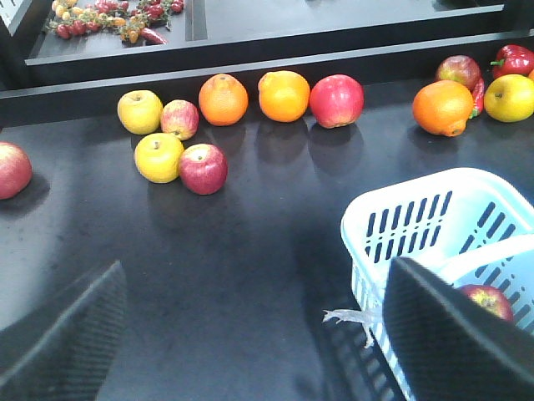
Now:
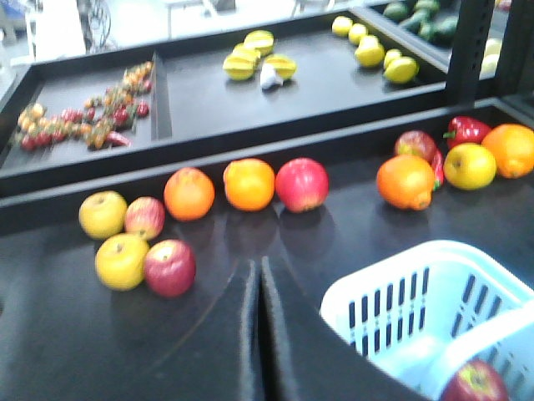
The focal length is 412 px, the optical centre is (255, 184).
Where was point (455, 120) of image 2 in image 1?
[505, 48]
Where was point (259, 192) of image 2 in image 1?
[293, 105]
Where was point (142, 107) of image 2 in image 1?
[177, 1]
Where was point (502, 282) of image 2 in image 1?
[520, 212]
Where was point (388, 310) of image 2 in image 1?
[405, 224]
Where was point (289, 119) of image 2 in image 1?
[331, 29]
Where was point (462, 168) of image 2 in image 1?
[503, 99]
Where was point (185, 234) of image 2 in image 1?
[217, 138]
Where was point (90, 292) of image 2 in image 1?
[129, 182]
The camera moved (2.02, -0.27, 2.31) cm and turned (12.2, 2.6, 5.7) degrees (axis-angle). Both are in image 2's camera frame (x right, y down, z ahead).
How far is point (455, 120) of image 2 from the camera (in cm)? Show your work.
In image 1: (505, 48)
Lens distortion: small
Without the rotation = (505, 48) rotated by (-12.2, -2.6, -5.7) degrees = (459, 121)
Parallax in x = 459 − 455 = 4 px, too small to triangulate
Depth by eye ≈ 81.7 cm
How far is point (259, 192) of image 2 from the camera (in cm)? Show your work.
In image 1: (293, 105)
Lens distortion: small
Without the rotation = (293, 105) rotated by (-12.2, -2.6, -5.7) degrees = (270, 191)
Parallax in x = 270 − 259 = 11 px
Pixels from centre = 270 − 255 = 15 px
Depth = (focal length × move right − pixels from centre × move ahead) / parallax = (412 × 2.02 − 15 × 2.31) / 11 = (832.24 − 34.65) / 11 = 797.59 / 11 = 72.5 cm
